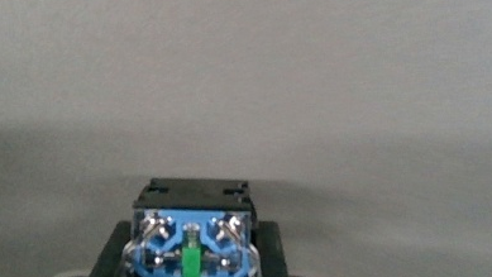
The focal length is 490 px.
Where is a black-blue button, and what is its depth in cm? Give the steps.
Pixel: (191, 259)
Edge pixels: (124, 261), (261, 261)
Size in pixels = 261 - 124 = 137 px
True size ≈ 3.8 cm
Depth = focal length · true size / size in pixels = 490 · 3.8 / 137 = 13.6 cm
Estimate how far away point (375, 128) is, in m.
0.180
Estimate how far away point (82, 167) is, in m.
0.189
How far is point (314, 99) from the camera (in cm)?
18.1
